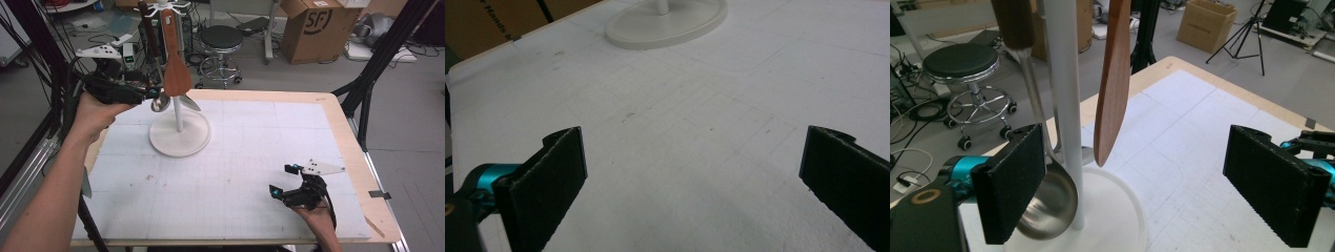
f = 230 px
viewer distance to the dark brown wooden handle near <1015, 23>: 4.4 inches.
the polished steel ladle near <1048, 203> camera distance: 8.5 inches.
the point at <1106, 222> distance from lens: 13.6 inches.
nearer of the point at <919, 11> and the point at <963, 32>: The point at <919, 11>.
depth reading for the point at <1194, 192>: 16.1 inches.
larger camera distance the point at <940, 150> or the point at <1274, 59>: The point at <1274, 59>.
